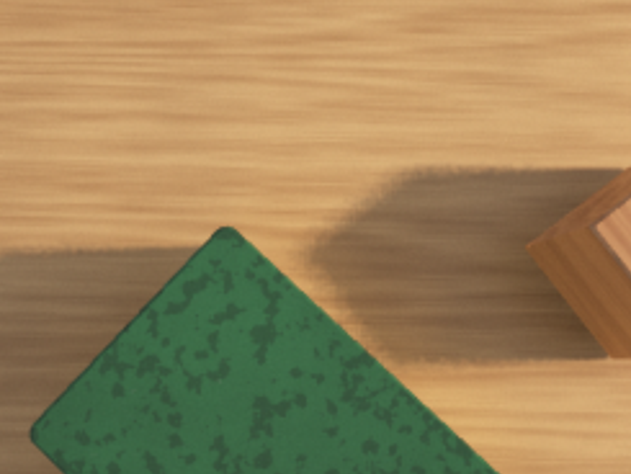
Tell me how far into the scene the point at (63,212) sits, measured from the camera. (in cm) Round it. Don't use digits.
twenty-four centimetres
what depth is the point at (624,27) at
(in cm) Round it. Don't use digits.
twenty-seven centimetres
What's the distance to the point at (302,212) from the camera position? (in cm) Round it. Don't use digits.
twenty-five centimetres
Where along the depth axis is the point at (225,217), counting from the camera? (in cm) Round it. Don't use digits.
twenty-five centimetres
